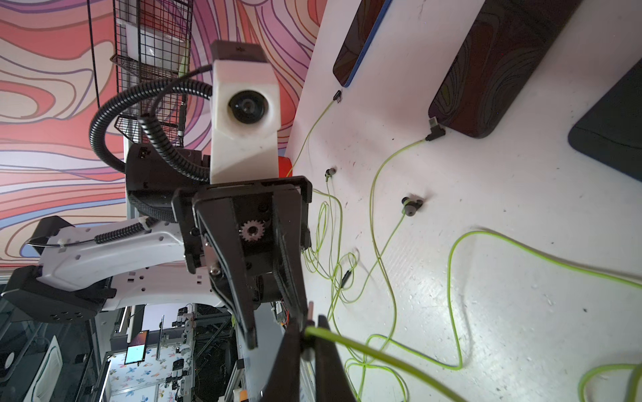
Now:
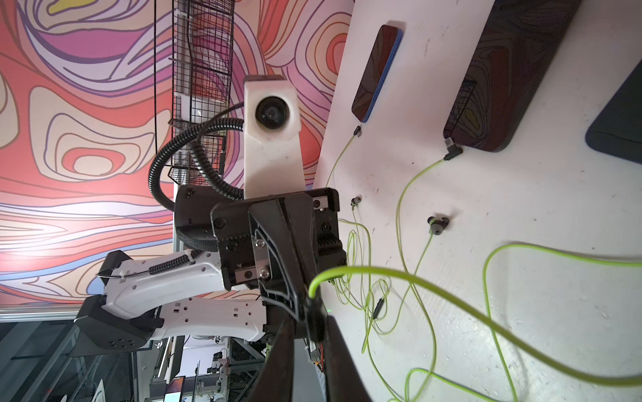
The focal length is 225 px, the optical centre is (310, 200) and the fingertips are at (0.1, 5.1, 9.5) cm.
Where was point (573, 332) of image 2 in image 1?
[520, 314]
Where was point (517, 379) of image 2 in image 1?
[464, 349]
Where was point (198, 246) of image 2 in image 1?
[155, 215]
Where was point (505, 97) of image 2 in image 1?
[496, 81]
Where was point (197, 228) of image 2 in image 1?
[154, 193]
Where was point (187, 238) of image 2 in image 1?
[142, 205]
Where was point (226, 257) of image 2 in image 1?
[190, 242]
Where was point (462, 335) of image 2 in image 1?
[421, 309]
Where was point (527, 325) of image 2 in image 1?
[480, 305]
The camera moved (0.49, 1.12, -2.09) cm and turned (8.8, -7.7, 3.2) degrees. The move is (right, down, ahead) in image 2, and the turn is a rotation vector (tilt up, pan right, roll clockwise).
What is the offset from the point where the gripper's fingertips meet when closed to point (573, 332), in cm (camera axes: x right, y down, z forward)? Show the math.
Match in image 1: (520, 314)
Lens distortion: small
Corrected for the turn = (520, 314) rotated by (-8.8, 7.7, -3.2) degrees = (623, 369)
Disparity in x = 623 − 573 = 50 px
Pixels from centre = 623 − 310 = 313 px
Depth = (focal length × move right − pixels from centre × move ahead) / disparity = (225 × 0.49 − 313 × (-2.09)) / 50 = (110.25 − (-654.17)) / 50 = 764.42 / 50 = 15.3 cm
Right of the camera ≈ 18.0 cm
Down from the camera ≈ 8.4 cm
From the fingertips = (right, down, depth) − fingertips = (18.0, 8.4, 15.3) − (0.1, 5.1, 9.5) = (17.9, 3.3, 5.8) cm
Between the fingers? no
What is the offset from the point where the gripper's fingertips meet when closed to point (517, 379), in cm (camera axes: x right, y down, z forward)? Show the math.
Match in image 1: (464, 349)
Lens distortion: small
Corrected for the turn = (464, 349) rotated by (-8.8, 7.7, -3.2) degrees = (551, 416)
Disparity in y = 416 − 379 = 37 px
Pixels from centre = 416 − 200 = 216 px
Depth = (focal length × move down − pixels from centre × move ahead) / disparity = (225 × 1.12 − 216 × (-2.09)) / 37 = (252 − (-451.44)) / 37 = 703.44 / 37 = 19.0 cm
Right of the camera ≈ 17.6 cm
Down from the camera ≈ 14.1 cm
From the fingertips = (right, down, depth) − fingertips = (17.6, 14.1, 19.0) − (0.1, 5.1, 9.5) = (17.5, 9.0, 9.5) cm
Between the fingers? no
